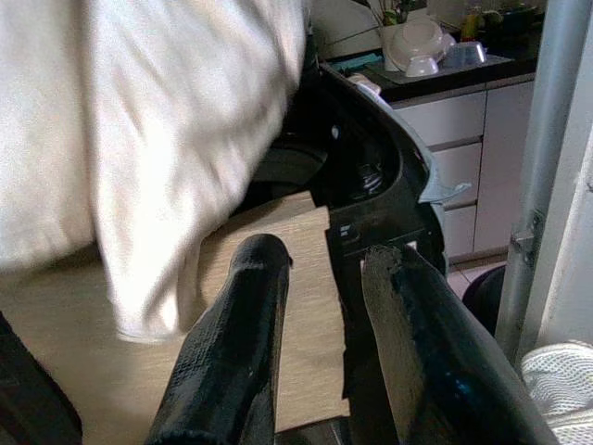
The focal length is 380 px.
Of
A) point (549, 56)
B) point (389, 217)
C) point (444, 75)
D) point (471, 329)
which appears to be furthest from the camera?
point (444, 75)

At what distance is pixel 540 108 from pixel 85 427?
528mm

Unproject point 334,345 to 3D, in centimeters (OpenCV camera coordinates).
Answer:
(3.9, 12.9, 37.9)

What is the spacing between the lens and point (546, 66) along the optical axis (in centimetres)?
25.7

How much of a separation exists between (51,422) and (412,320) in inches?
19.87

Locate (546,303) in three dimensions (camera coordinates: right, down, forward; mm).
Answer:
(204, 70, 304)

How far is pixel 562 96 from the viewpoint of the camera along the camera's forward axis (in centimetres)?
25.4

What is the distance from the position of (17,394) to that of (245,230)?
12.43 inches

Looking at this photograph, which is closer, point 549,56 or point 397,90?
point 549,56

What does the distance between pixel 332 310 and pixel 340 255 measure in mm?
58

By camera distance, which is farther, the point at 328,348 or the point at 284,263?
the point at 328,348

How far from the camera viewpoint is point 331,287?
0.35 metres

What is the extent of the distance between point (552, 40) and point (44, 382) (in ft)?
1.77

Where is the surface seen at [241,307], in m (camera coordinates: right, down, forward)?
(-0.010, 0.016, 0.067)

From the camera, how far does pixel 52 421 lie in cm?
41.9

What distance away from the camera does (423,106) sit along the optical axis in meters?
0.83

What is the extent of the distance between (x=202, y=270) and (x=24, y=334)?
192 millimetres

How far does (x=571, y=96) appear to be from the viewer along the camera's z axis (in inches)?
9.81

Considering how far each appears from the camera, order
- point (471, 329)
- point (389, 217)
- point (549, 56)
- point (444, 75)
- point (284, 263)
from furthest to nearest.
point (444, 75) > point (389, 217) > point (549, 56) > point (284, 263) > point (471, 329)

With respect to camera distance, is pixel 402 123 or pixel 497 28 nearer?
pixel 402 123

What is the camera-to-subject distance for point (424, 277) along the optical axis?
74 millimetres

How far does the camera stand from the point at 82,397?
0.39 metres

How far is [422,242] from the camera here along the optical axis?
1.171ft
